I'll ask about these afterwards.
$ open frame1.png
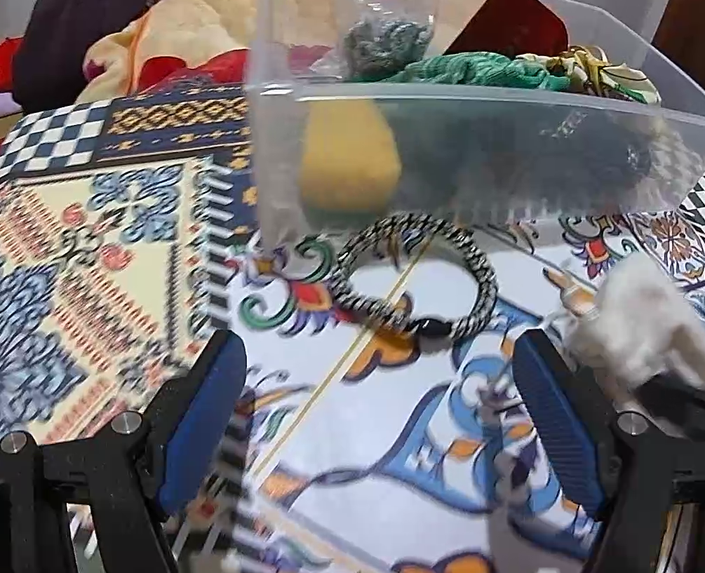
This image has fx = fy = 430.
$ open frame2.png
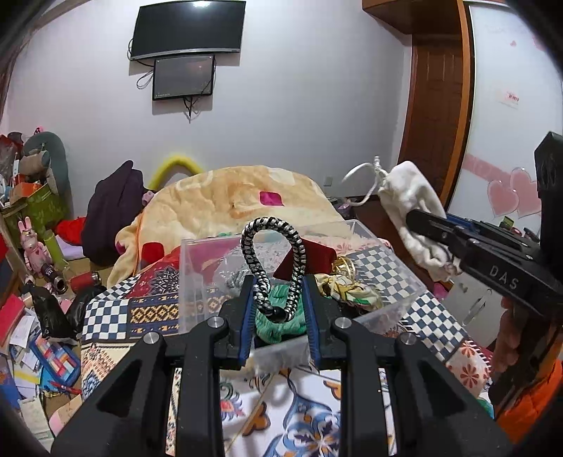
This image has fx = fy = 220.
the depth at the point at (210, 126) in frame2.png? 130.7 centimeters
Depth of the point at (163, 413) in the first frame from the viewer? 8.1 centimeters
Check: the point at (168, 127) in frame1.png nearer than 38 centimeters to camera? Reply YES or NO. YES
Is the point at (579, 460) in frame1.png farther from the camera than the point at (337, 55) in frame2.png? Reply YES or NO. NO
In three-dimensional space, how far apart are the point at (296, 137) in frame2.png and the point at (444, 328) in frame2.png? 162.6 centimeters
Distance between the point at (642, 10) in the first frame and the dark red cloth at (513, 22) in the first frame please 231.3 centimeters
